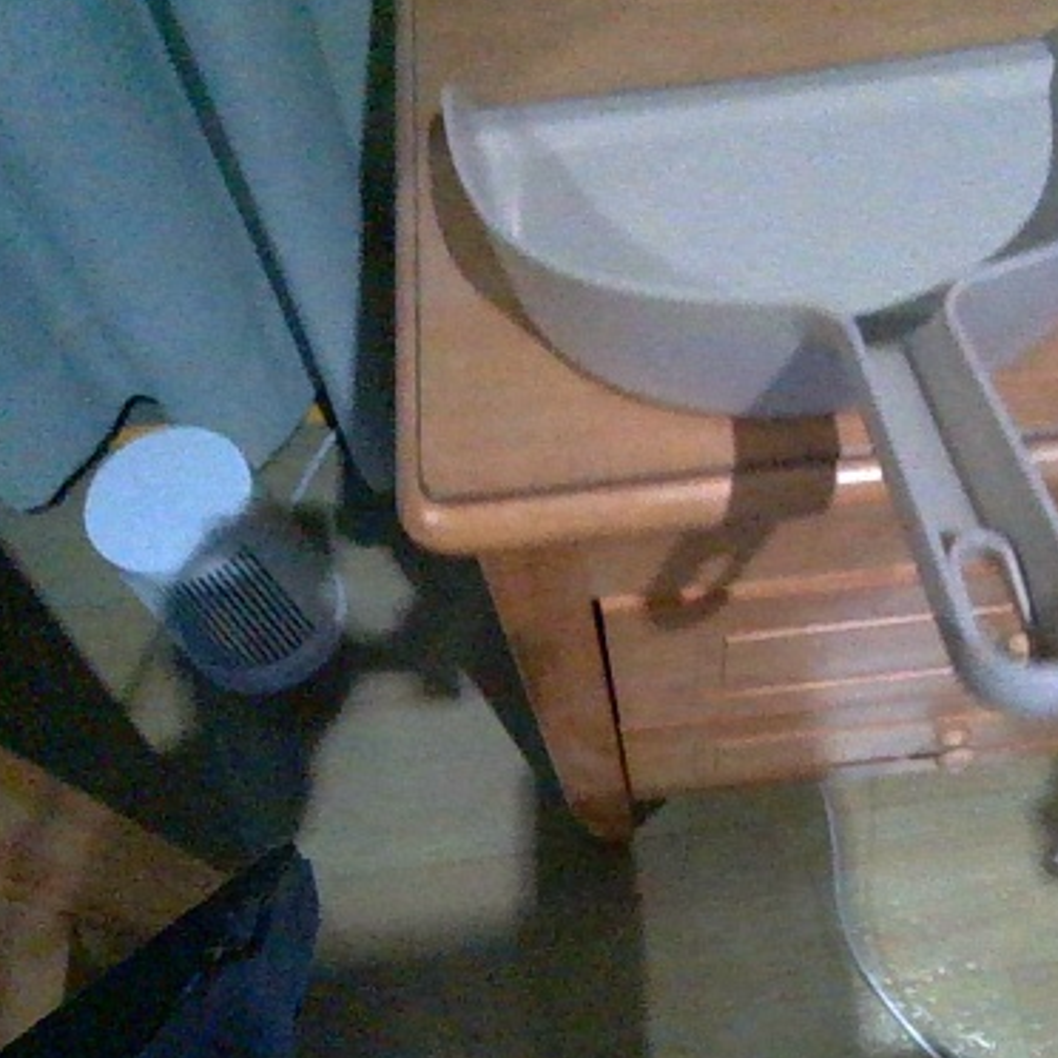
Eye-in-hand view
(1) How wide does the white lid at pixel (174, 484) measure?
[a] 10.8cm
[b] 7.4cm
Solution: a
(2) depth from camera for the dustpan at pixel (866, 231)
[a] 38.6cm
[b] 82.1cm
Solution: a
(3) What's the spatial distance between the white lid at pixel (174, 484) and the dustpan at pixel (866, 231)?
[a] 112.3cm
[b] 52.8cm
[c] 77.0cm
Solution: b
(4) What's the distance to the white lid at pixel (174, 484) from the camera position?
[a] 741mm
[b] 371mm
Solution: a
